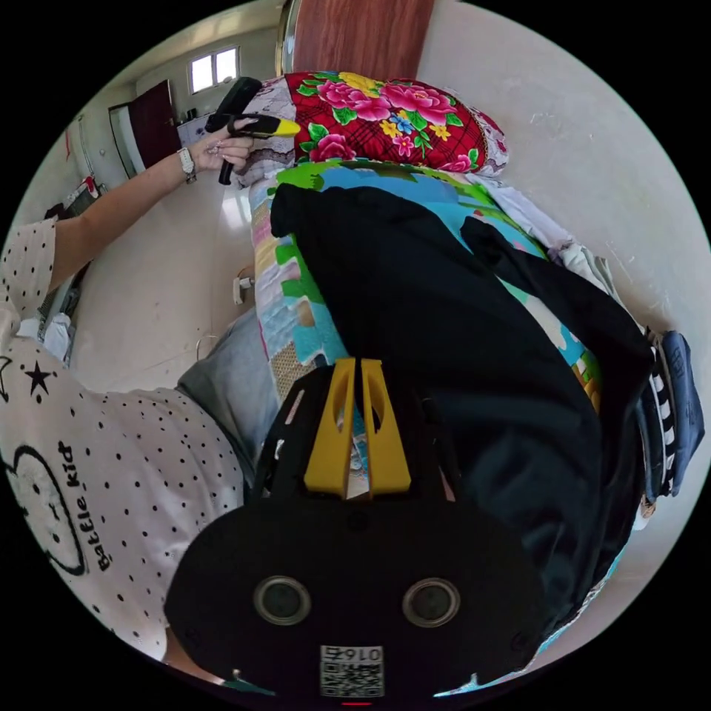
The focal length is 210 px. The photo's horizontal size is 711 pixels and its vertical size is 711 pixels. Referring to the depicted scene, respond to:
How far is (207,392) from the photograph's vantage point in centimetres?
40.7

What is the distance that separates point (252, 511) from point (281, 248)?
0.417 m

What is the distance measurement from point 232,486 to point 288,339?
29.4 centimetres

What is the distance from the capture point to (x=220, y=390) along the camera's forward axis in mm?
420

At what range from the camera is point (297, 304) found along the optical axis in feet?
0.999

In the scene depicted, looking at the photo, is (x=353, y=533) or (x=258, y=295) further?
(x=258, y=295)

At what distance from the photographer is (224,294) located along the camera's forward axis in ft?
3.759

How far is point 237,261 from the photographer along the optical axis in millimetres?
1225

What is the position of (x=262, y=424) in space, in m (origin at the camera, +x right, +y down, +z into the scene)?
(-0.243, 0.153, 0.476)

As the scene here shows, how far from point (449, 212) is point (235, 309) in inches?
47.57

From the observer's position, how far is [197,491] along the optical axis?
22.3 cm

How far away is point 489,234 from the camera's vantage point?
0.359 metres

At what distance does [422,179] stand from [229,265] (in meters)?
1.321

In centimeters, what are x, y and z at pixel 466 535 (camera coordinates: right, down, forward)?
(2.9, 4.6, 4.0)

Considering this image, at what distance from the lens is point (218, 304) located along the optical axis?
3.680 feet

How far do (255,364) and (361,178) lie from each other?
1.923 ft

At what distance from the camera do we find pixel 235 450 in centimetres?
39.2

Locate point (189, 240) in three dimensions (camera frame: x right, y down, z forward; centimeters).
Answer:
(-144.8, -104.1, 124.3)

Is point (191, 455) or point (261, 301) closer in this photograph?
point (191, 455)

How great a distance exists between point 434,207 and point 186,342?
142.8 cm

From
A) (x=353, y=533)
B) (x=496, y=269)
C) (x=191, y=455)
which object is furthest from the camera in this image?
(x=496, y=269)

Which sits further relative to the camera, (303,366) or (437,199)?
(437,199)

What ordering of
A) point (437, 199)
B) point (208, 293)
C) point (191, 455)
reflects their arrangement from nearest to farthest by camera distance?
point (191, 455) < point (437, 199) < point (208, 293)
